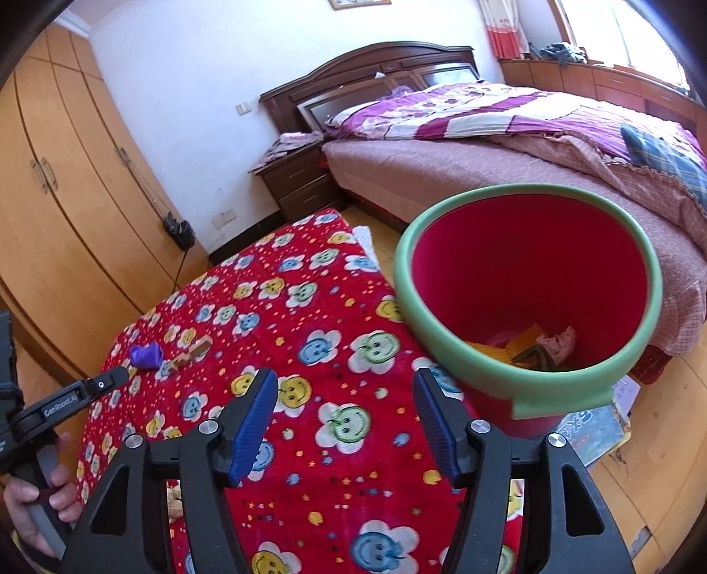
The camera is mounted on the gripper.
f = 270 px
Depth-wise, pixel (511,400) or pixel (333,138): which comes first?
pixel (511,400)
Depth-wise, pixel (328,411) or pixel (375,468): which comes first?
pixel (375,468)
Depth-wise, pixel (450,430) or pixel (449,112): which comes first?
pixel (450,430)
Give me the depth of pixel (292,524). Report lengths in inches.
4.9
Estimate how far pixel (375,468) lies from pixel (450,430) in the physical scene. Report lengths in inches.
3.4
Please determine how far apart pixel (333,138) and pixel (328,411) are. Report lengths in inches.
71.4
